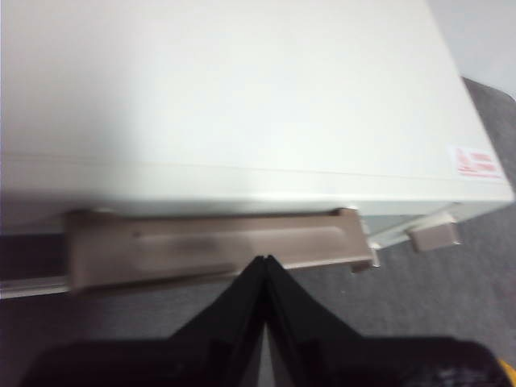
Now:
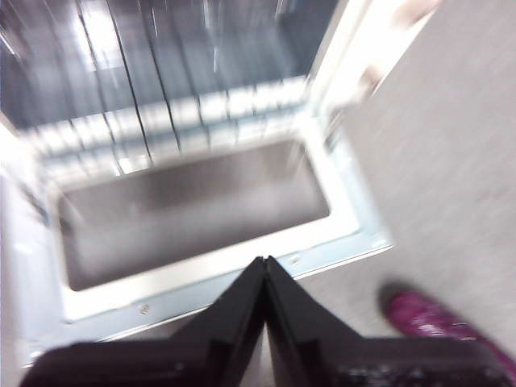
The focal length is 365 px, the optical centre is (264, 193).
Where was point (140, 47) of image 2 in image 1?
hidden
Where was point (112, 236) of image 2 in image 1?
out of view
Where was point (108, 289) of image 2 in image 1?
out of view
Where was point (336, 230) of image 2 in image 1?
out of view
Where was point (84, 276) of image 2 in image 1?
out of view
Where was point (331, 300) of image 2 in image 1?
out of view
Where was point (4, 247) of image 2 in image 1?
out of view
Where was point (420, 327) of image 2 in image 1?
out of view
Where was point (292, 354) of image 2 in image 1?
on the gripper
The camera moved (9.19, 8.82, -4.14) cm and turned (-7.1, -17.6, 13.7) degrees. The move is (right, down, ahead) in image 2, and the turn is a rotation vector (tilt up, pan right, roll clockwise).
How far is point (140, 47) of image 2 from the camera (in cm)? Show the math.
In image 1: hidden, so can't triangulate
Depth: about 36.3 cm
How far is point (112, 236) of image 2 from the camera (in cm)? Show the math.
In image 1: out of view, so can't triangulate
Depth: about 33.5 cm
